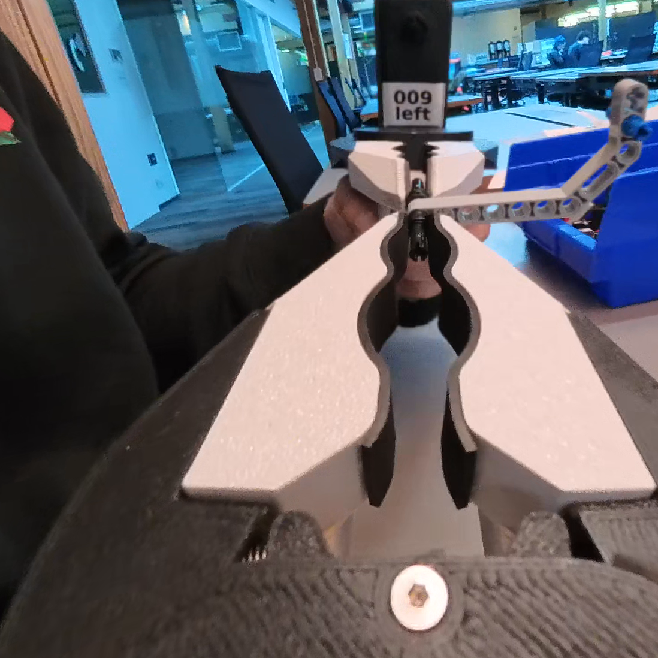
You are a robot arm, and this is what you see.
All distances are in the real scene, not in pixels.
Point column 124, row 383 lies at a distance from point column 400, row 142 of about 20.3 cm.
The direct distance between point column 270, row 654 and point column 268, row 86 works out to 150.4 cm.
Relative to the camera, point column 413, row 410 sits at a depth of 28.9 cm.
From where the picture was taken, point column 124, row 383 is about 30.4 cm away.
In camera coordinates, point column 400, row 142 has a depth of 23.8 cm.
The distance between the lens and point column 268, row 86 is 135.7 cm.
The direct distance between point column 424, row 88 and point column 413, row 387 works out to 18.7 cm.
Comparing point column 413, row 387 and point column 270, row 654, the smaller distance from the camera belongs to point column 270, row 654.
